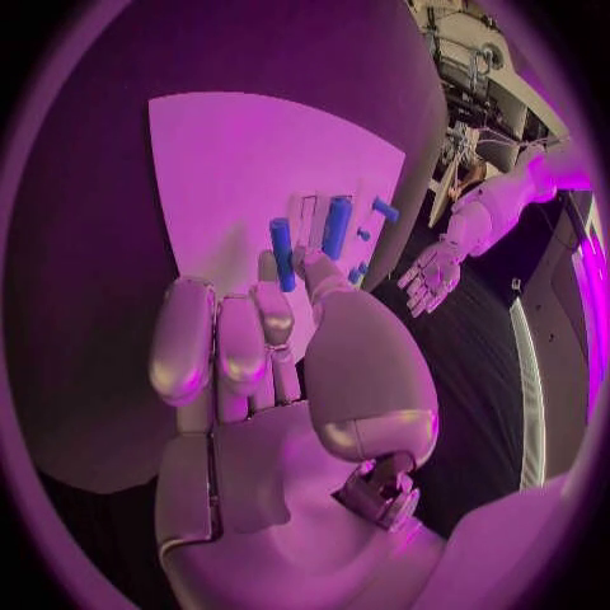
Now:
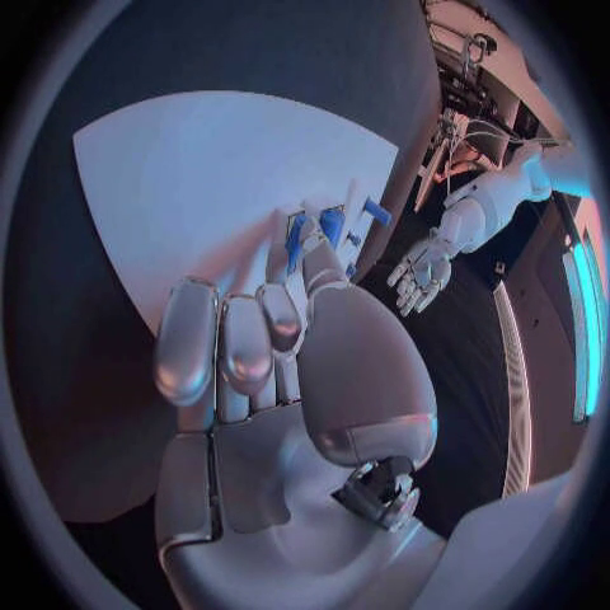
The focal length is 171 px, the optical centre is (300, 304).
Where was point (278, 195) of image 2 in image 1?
[296, 181]
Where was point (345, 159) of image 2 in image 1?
[352, 158]
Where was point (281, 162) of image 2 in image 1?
[298, 154]
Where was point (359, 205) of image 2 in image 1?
[368, 203]
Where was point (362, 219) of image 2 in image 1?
[372, 217]
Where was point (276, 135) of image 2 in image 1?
[294, 132]
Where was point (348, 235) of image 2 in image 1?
[359, 231]
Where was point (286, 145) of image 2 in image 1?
[302, 141]
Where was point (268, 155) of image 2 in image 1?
[288, 147]
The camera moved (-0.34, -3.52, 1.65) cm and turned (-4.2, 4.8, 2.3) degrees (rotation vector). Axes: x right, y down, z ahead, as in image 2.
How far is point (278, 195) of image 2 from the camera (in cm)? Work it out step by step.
Same point in image 1: (296, 181)
Lens distortion: too large to triangulate
Depth by eye ≈ 12.1 cm
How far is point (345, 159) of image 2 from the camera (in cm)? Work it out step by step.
Same point in image 1: (352, 158)
Lens distortion: too large to triangulate
Depth by eye ≈ 15.2 cm
